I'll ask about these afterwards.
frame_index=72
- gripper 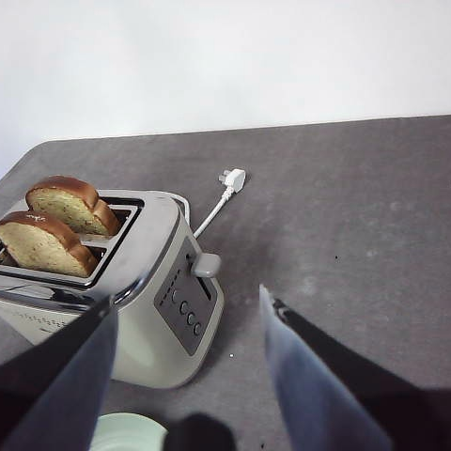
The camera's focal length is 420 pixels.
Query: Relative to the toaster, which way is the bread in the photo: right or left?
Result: Left.
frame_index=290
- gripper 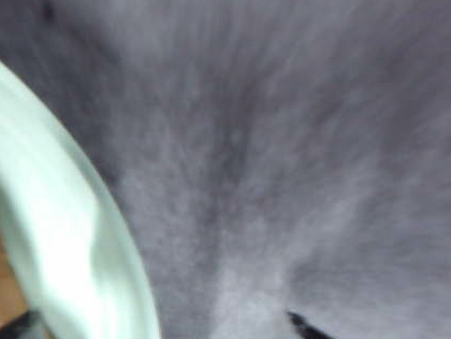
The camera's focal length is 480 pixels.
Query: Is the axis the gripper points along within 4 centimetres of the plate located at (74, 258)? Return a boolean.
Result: True
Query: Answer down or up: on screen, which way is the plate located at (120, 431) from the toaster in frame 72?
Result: Down.
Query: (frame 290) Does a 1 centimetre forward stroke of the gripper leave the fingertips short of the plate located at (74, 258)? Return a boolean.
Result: True
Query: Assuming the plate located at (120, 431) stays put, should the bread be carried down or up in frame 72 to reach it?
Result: Down.
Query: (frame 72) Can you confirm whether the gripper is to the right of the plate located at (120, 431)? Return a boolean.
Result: True
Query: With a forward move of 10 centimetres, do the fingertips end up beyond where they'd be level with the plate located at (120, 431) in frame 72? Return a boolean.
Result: False
